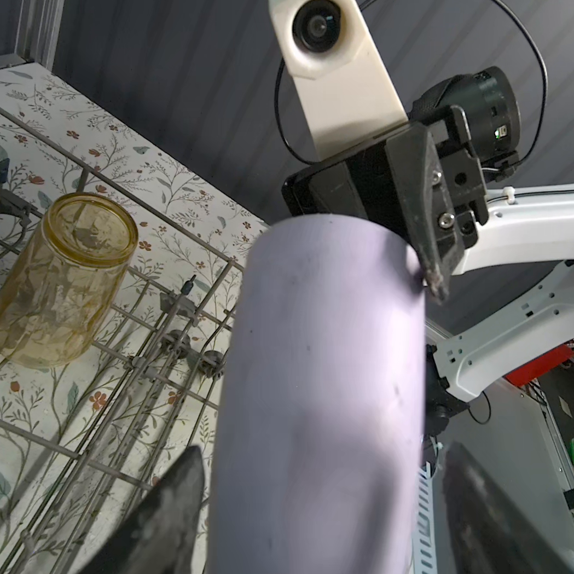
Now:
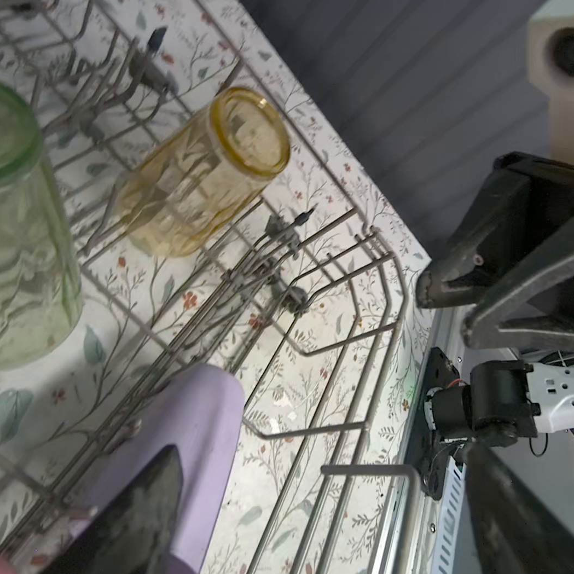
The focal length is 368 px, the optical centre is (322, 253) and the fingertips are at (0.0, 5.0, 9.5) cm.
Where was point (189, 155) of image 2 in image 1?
[37, 267]
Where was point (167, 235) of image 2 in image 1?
[51, 345]
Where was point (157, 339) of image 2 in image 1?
[65, 451]
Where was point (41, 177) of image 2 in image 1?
out of view
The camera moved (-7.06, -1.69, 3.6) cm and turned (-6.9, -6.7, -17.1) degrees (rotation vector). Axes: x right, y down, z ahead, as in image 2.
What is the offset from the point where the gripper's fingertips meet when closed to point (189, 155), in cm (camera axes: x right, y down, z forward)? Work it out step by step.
Match in image 1: (37, 267)
Lens distortion: small
Corrected for the turn = (37, 267) rotated by (6.9, 6.7, 17.1) degrees = (110, 151)
Shift in x = 110 − 189 = -79 px
Pixels from centre = 110 − 322 = -212 px
Depth = (focal length × move right − pixels from centre × move ahead) / shift = (368 × (-7.06) − (-212) × 3.6) / (-79) = (-2598.08 − (-763.2)) / (-79) = -1834.88 / (-79) = 23.2 cm
Right of the camera ≈ -8.4 cm
Down from the camera ≈ -5.8 cm
Offset = (right, down, depth) − fingertips = (-8.4, -5.8, 23.2) − (0.0, 5.0, 9.5) = (-8.4, -10.8, 13.7) cm
Would the fingertips close on that exact spot? no
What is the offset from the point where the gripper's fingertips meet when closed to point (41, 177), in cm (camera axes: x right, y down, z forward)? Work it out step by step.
Match in image 1: out of view, so can't triangulate
Depth ≈ 16.0 cm
Right of the camera ≈ -12.3 cm
Down from the camera ≈ -3.1 cm
Offset = (right, down, depth) − fingertips = (-12.3, -3.1, 16.0) − (0.0, 5.0, 9.5) = (-12.3, -8.1, 6.5) cm
Would the fingertips close on that exact spot? no
